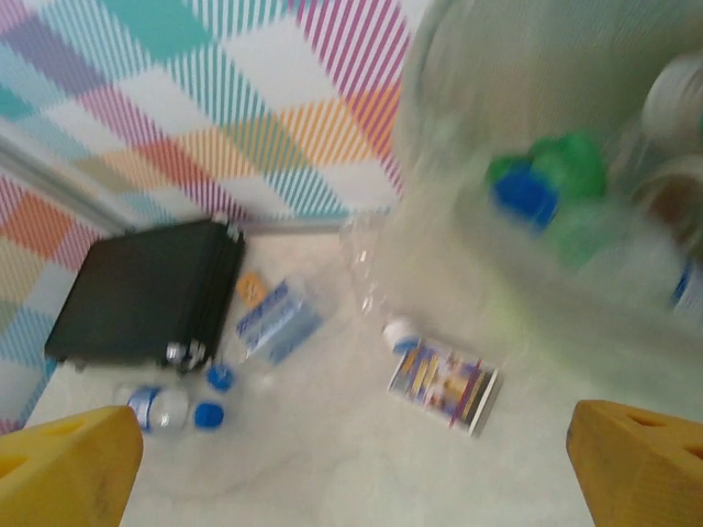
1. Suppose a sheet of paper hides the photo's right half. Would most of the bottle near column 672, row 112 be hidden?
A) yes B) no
A) yes
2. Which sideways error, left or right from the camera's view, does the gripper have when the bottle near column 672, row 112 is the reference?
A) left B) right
A) left
